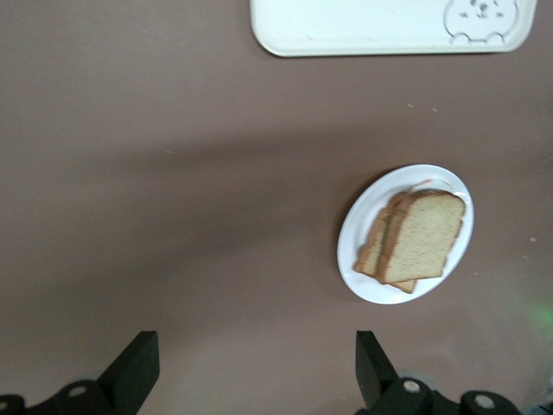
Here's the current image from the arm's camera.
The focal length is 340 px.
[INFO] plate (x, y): (352, 246)
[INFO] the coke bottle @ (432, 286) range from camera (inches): no coke bottle in this image
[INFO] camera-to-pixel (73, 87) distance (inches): 13.4
